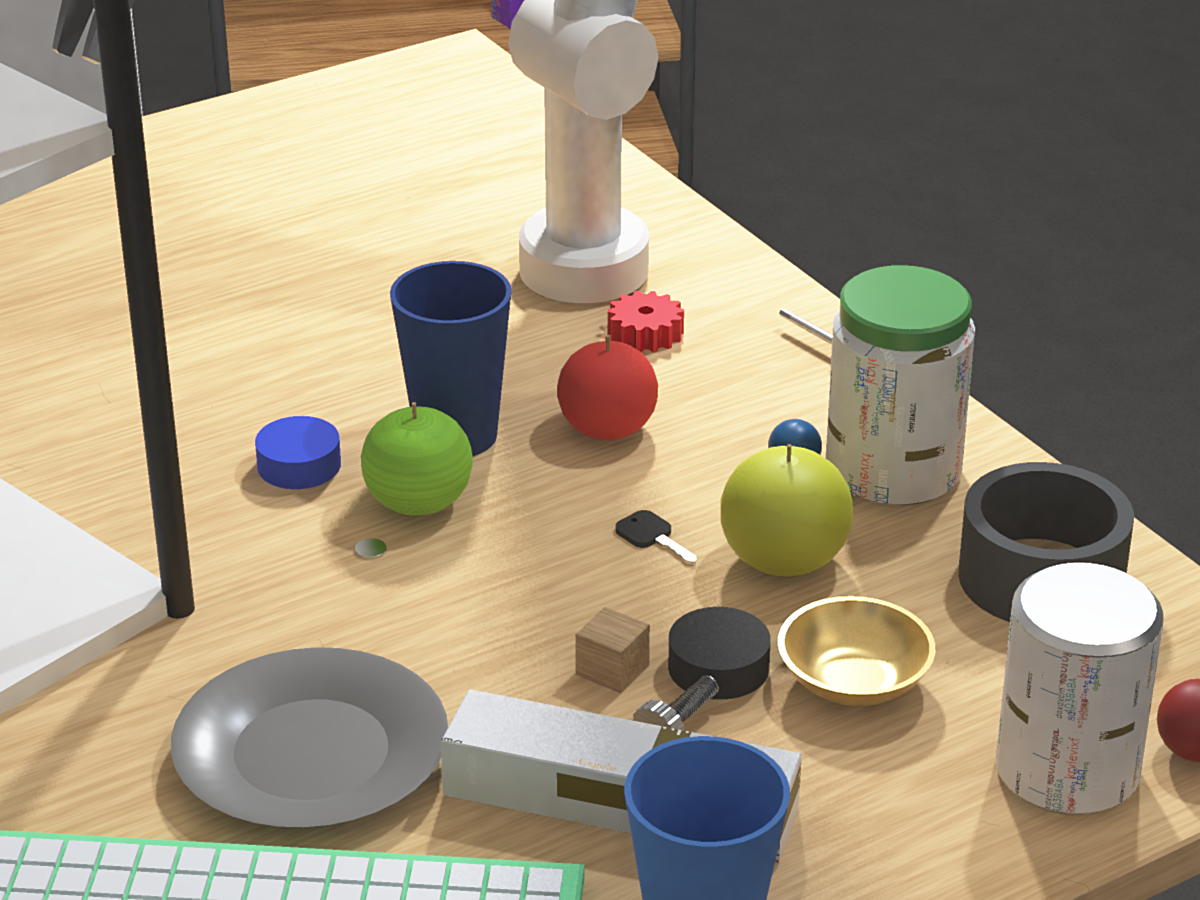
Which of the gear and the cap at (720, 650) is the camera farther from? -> the gear
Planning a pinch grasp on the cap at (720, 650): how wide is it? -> about 0.05 m
